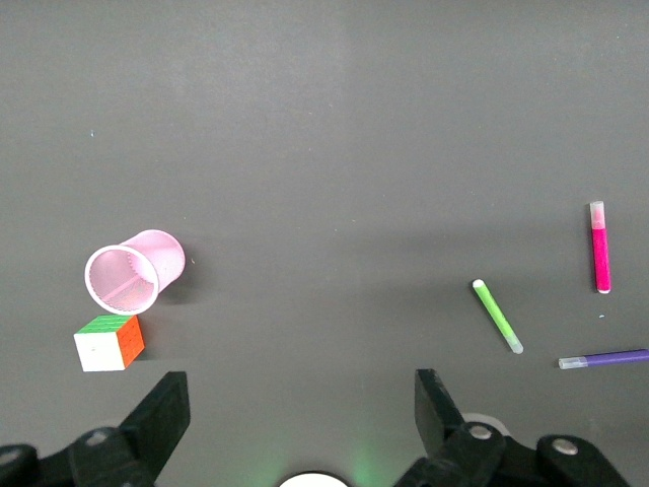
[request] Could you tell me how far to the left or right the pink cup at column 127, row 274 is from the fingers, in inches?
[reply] 10.3 in to the left.
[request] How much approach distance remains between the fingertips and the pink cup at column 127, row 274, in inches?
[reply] 14.3 in forward.
